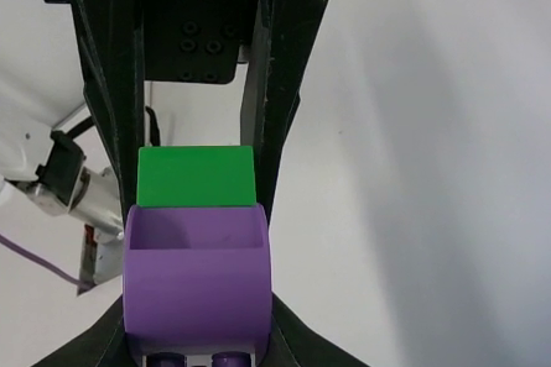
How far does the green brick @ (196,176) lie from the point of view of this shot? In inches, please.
Close to 5.2 in.
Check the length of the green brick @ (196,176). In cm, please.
Best guess, 3.1 cm.
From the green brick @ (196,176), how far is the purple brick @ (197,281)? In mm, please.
roughly 37 mm
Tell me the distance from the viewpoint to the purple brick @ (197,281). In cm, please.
10.5 cm from the camera.
